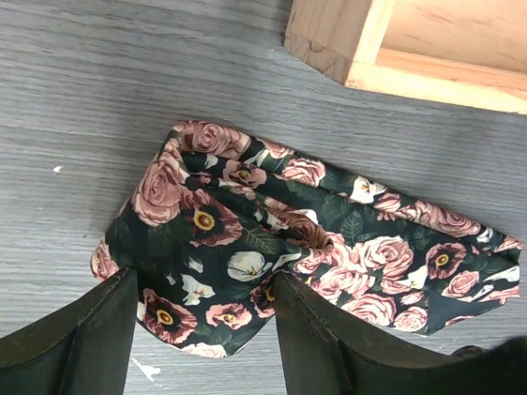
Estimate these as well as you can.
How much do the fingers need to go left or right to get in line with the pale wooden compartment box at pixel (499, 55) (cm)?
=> right: 11.4 cm
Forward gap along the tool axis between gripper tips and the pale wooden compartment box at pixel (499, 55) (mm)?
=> 67 mm
